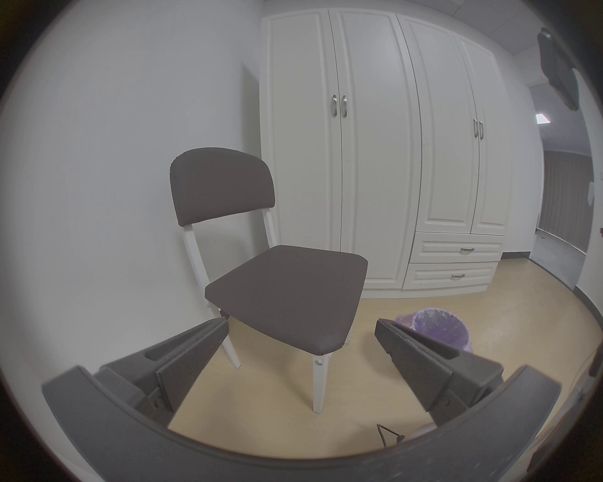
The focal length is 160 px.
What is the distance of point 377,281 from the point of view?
88.4 cm

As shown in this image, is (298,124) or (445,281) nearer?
(298,124)

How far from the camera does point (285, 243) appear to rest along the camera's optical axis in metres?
0.898

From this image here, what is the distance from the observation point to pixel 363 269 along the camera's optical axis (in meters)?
0.461

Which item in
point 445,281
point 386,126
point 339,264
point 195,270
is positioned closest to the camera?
point 195,270

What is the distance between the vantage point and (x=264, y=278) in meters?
0.422

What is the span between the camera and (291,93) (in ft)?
2.029

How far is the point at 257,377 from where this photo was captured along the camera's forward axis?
0.515m

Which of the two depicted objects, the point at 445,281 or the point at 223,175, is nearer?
the point at 223,175

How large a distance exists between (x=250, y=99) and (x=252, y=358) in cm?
157.2

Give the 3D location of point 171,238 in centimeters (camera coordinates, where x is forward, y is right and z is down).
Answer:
(49.4, -47.4, -1.3)

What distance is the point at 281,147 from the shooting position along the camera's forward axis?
0.724 m

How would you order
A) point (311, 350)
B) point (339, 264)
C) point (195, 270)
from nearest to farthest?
1. point (311, 350)
2. point (195, 270)
3. point (339, 264)

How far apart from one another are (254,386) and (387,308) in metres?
0.792

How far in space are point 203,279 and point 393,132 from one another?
0.953 meters

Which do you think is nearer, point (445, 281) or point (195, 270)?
point (195, 270)

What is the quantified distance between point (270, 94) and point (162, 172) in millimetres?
627

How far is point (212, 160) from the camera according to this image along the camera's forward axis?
0.386m

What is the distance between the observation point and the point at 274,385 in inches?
19.12

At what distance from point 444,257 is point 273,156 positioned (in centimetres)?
110.6

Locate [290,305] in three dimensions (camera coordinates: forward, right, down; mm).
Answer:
(317, -23, 129)

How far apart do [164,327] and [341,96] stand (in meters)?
1.206

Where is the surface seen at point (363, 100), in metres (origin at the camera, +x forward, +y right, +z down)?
(0.578, 0.289, -0.660)
